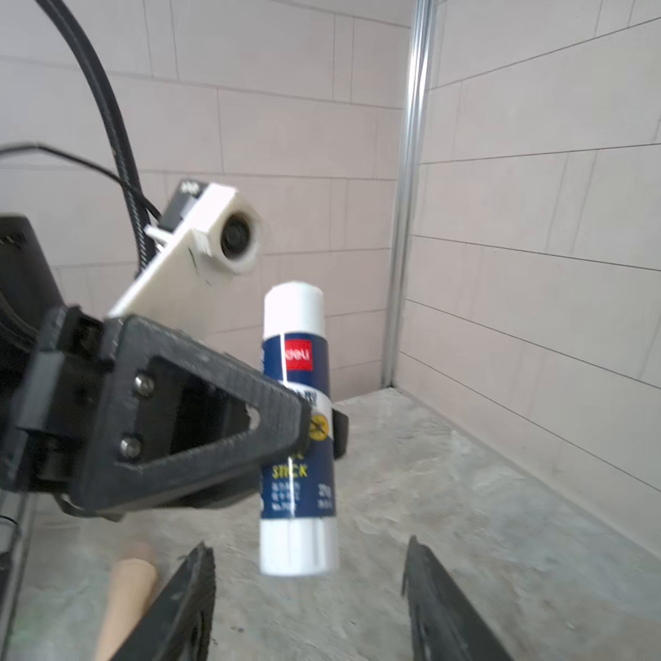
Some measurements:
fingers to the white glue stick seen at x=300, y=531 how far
Approximately 1.6 cm
